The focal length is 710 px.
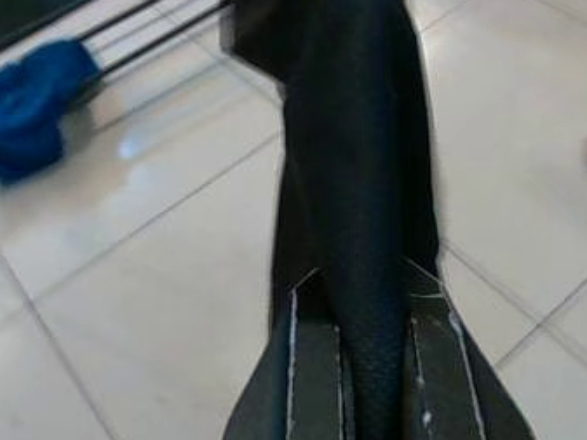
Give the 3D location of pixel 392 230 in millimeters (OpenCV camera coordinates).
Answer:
(12, 1, 86)

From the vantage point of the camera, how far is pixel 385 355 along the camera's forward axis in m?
0.077

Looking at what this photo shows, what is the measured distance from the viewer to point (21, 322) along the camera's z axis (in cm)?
113.1

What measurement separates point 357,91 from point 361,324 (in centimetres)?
3.5

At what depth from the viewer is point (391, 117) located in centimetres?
9.6

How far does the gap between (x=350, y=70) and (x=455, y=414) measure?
0.051 meters

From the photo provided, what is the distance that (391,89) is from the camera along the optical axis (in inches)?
3.89

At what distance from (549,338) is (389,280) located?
3.200 feet

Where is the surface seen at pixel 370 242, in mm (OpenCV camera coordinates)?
(9, 3, 85)

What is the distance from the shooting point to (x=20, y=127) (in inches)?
47.26

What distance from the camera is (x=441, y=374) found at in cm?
7.4

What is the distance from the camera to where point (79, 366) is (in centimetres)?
107.2

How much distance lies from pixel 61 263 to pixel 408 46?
1.159 m

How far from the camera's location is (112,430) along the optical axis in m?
1.008

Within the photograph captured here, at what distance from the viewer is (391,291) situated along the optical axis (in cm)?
8.1

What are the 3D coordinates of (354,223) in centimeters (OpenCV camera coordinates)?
(0.7, 0.0, 8.7)

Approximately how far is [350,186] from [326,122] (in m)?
0.013
